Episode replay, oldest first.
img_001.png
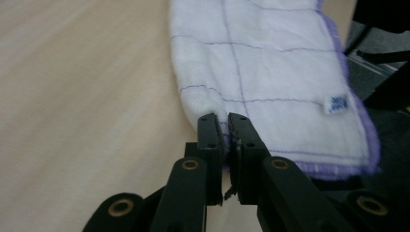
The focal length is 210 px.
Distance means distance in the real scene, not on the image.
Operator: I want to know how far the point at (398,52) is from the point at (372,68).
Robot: The Euclidean distance from the point at (398,52) to the point at (372,68) measures 18.5cm.
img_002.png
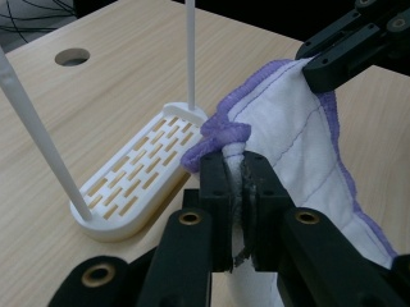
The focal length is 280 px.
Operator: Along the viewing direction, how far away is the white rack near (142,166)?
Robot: The distance between the camera and the white rack near (142,166) comes out to 27.5cm.
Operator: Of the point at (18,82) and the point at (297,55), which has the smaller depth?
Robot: Between the point at (297,55) and the point at (18,82), the nearer to the camera turns out to be the point at (18,82).
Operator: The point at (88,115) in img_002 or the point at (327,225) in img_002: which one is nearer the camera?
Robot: Comparing the point at (88,115) in img_002 with the point at (327,225) in img_002, the nearer to the camera is the point at (327,225) in img_002.
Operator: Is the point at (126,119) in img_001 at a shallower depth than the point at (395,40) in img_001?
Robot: Yes
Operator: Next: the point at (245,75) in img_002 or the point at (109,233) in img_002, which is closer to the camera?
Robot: Of the point at (245,75) in img_002 and the point at (109,233) in img_002, the one in front from the camera's view is the point at (109,233) in img_002.
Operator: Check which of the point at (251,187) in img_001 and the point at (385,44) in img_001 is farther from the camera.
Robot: When the point at (251,187) in img_001 and the point at (385,44) in img_001 are compared by camera distance, the farther is the point at (385,44) in img_001.
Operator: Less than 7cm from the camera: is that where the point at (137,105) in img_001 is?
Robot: No
